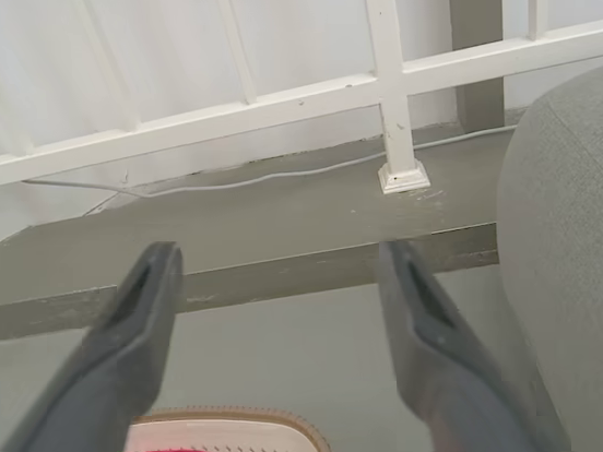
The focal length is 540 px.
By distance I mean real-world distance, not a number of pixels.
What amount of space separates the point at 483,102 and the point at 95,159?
676 mm

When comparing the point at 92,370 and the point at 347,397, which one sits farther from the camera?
the point at 347,397

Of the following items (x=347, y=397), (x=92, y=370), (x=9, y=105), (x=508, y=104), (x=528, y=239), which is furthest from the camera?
(x=508, y=104)

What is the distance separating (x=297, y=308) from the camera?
2.561 feet

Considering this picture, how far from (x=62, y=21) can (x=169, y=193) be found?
1.232 feet

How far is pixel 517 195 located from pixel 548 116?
7.5 cm

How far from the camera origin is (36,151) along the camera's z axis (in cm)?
84.6

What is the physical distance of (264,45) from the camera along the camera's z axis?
974 millimetres

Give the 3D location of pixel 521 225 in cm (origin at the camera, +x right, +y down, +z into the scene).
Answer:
(19.3, -0.1, 48.6)

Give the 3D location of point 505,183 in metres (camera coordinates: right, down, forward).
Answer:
(0.197, -0.041, 0.534)

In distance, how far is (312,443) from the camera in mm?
450

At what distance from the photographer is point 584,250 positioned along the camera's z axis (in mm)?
369

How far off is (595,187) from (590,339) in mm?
101

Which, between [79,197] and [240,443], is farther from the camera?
[79,197]

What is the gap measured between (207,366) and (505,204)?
0.43m

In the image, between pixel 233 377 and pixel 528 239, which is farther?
pixel 233 377

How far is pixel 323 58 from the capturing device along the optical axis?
0.99m

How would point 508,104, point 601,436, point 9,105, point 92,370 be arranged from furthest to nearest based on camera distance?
1. point 508,104
2. point 9,105
3. point 601,436
4. point 92,370

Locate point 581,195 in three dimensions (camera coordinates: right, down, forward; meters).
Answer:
(0.193, -0.021, 0.383)

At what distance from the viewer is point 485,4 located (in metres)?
0.89

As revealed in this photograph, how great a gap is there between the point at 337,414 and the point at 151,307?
57.3 cm

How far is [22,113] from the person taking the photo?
0.99 meters

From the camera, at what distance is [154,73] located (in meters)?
1.00
